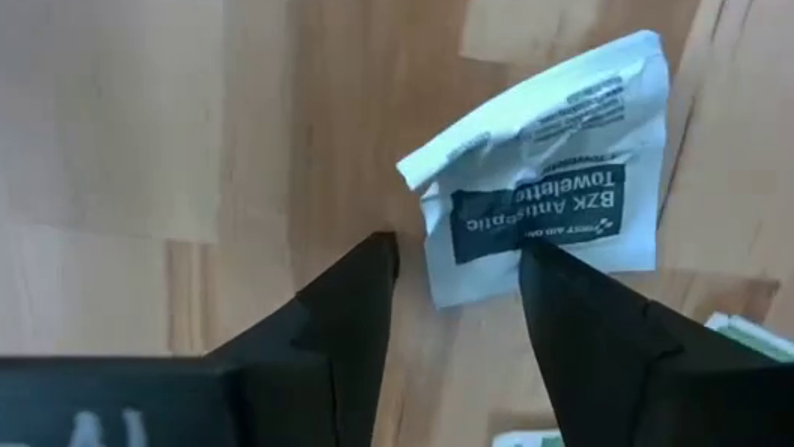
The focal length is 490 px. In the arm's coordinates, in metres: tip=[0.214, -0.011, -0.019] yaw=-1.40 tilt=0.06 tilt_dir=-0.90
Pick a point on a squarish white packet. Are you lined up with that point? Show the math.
Squarish white packet: at (540, 170)
Going straight down, the gripper lands at: (463, 264)
Gap right in the image ≈ 0.012 m
Gap up in the image ≈ 0.026 m
Image right, in the arm's axes = (cos(yaw), sin(yaw)) = (cos(-1.40), sin(-1.40)) = (0.170, -0.985)
Image up, in the arm's axes = (-sin(yaw), cos(yaw)) = (0.985, 0.170)
Move = gap right × image right + gap up × image up = 0.012 × (0.170, -0.985) + 0.026 × (0.985, 0.170) = (0.028, -0.007) m
New position = tip + move = (0.214, -0.011) + (0.028, -0.007) = (0.242, -0.018) m
Distance to move = √(0.028² + (-0.007)²) = 0.029 m
Lined up (within 0.02 m)? 0.029 ≥ 0.02, so no
